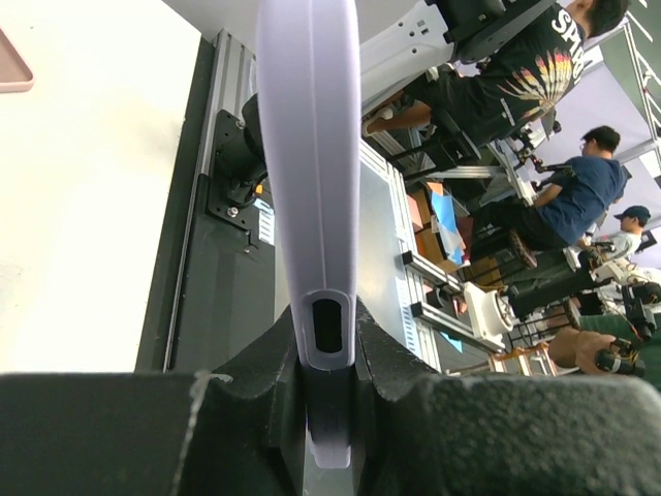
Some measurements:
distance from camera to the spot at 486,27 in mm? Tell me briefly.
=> Roughly 435 mm.
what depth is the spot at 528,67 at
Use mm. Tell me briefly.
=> That's 1753 mm.
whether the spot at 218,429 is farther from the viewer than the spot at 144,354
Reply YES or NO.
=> NO.
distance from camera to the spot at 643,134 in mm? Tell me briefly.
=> Estimated at 3630 mm.
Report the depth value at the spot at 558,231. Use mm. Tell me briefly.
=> Maybe 2975 mm.
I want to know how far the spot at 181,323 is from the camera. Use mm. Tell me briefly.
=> Roughly 433 mm.
